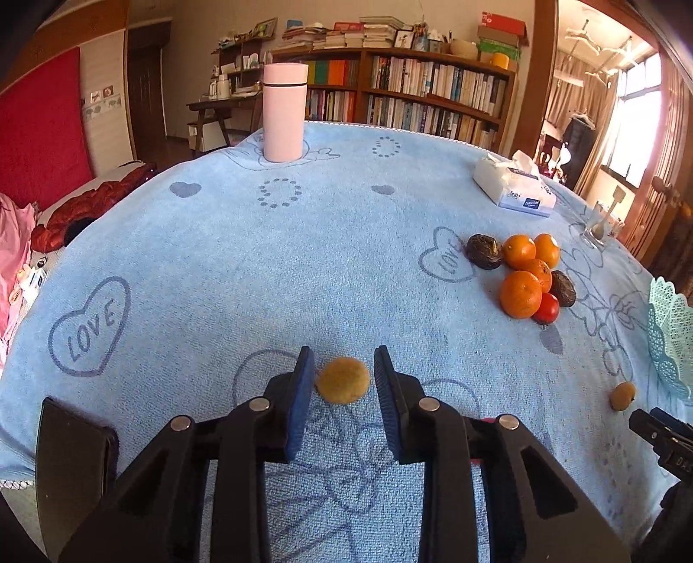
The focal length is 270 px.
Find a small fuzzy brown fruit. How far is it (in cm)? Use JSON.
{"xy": [344, 380], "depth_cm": 12.9}
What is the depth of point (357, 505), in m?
0.096
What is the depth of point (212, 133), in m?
2.341
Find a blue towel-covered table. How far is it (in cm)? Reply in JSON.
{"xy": [216, 259], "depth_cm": 18.9}
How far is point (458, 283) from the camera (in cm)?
21.4
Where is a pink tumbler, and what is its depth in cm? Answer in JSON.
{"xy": [284, 115], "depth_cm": 32.0}
